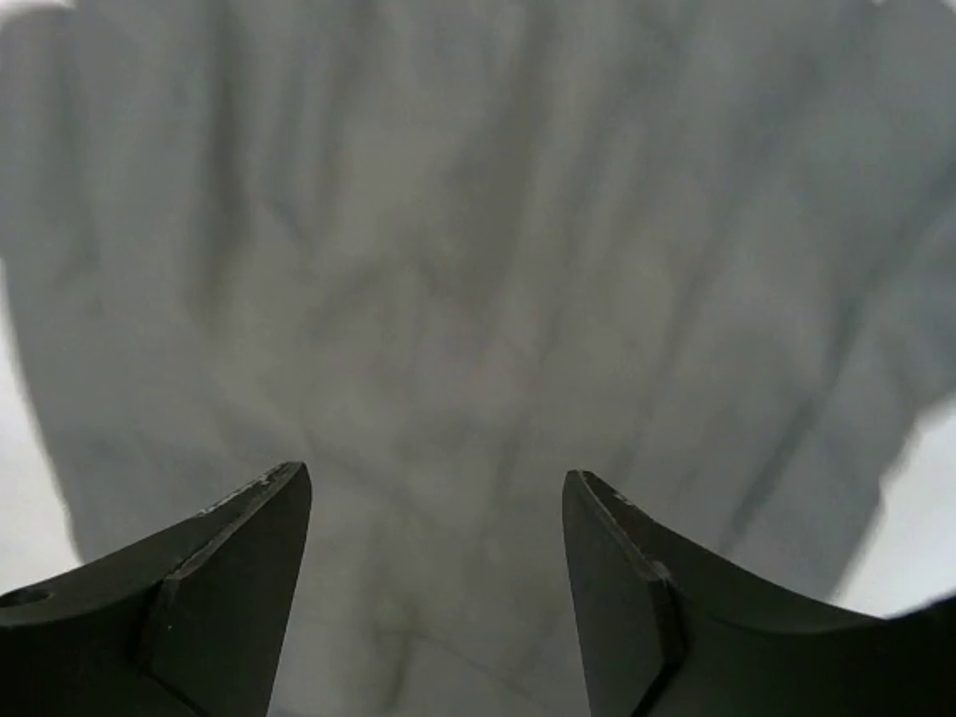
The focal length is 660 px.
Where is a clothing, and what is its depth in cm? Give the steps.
Pixel: (462, 271)
Opposite edges: (31, 403), (938, 403)
Span in pixels = 938 - 31 = 907 px
True span ≈ 44.1 cm
Distance = focal length * true span / span in pixels = 660 * 44.1 / 907 = 32.1 cm
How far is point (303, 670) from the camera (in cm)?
32.8
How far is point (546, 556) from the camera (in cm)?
29.6
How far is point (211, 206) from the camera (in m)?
0.332
